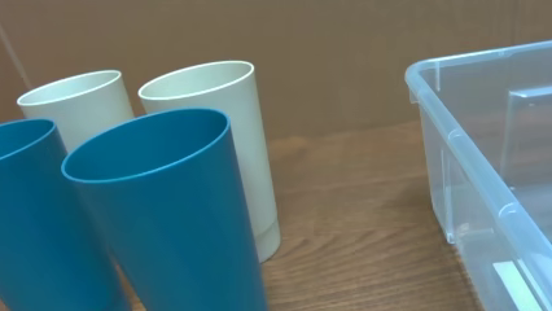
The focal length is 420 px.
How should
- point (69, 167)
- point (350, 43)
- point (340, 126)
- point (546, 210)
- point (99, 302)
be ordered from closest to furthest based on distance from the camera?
point (69, 167)
point (99, 302)
point (546, 210)
point (350, 43)
point (340, 126)

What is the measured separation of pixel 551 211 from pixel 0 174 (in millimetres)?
412

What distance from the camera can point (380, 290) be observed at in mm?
317

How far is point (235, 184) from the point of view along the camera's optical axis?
0.23 m

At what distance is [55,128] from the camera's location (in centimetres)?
29.1

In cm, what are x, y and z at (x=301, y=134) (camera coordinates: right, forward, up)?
(3.9, 63.1, 3.1)

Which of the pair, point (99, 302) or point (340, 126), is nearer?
point (99, 302)

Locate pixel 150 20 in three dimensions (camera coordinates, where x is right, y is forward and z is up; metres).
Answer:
(-0.163, 0.586, 0.177)

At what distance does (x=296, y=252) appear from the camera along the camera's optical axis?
38.4 cm

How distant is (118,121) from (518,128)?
1.164 ft

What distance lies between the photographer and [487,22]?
53.3 cm

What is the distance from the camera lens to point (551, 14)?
1.704 feet

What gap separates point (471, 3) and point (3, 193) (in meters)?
0.53

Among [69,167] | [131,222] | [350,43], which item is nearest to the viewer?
[131,222]

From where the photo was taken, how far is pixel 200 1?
0.57 m

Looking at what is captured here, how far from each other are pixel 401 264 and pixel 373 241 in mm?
40

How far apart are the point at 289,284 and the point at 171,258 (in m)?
0.15

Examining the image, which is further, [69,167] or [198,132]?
[198,132]

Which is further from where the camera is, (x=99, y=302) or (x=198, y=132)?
(x=99, y=302)

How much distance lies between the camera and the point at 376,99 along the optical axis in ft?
1.95

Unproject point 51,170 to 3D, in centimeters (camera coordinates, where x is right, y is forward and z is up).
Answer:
(-14.3, 28.1, -1.0)

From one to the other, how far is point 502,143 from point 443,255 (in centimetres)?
11.3

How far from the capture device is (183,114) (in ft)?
0.89
